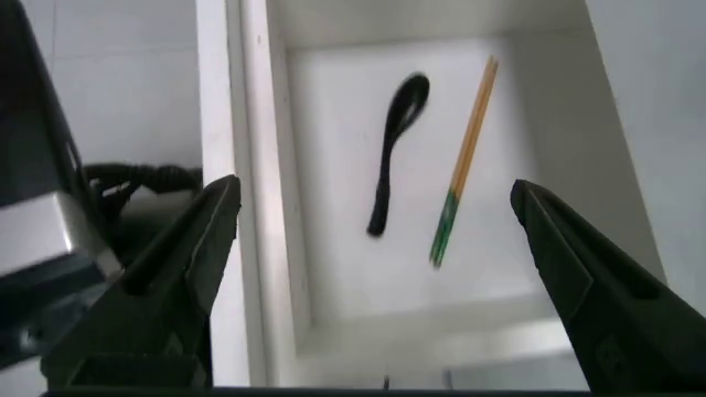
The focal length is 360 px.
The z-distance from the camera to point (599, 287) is 8.2 cm.
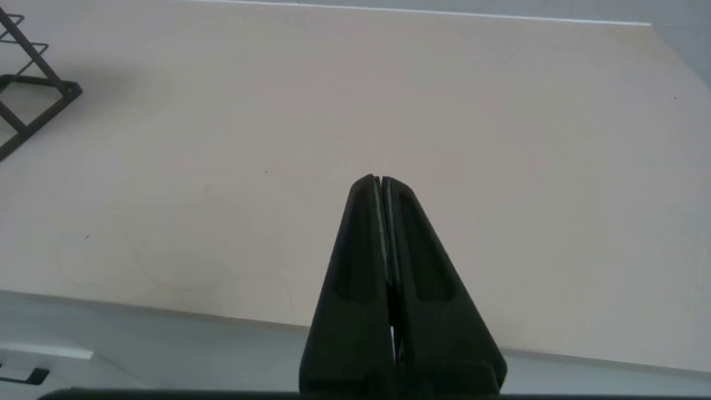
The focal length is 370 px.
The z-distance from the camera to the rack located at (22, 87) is 48.4 cm.
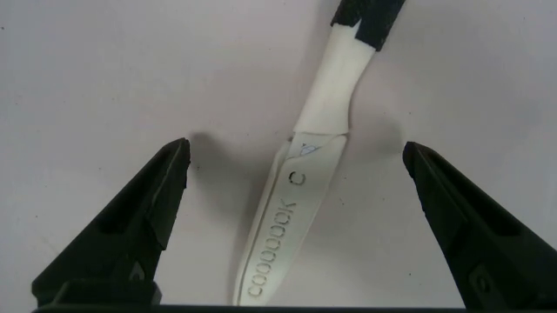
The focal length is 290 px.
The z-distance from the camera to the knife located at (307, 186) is 13.9 cm.
